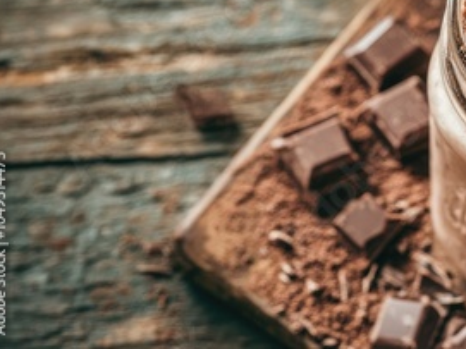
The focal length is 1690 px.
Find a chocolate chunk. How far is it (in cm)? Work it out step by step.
Location: (322, 165)
Edges: (301, 129), (343, 207)
Apparent size = sqrt((343 - 301)^2 + (207 - 129)^2) = 89 px
Actual size: about 2.6 cm
Distance = focal length * actual size / apparent size = 1690 * 2.6 / 89 = 49.4 cm
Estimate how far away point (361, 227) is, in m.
0.496
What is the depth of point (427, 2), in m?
0.536
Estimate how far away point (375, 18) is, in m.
0.536
